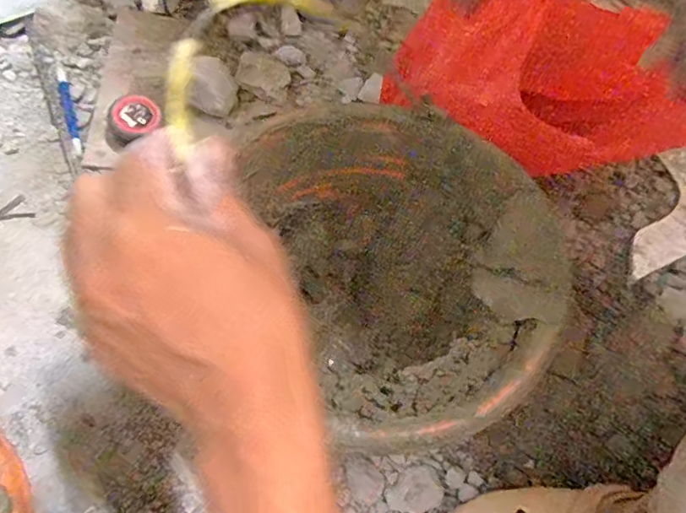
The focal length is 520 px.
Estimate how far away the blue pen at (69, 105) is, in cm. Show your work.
Edge pixels: (58, 65), (79, 155)
True size parallel to the image plane ≈ 10.7 cm
Size in the image = sqrt((79 - 58)^2 + (155 - 65)^2) = 92 px
Distance = focal length * true size / size in the image = 520 * 10.7 / 92 = 60.5 cm
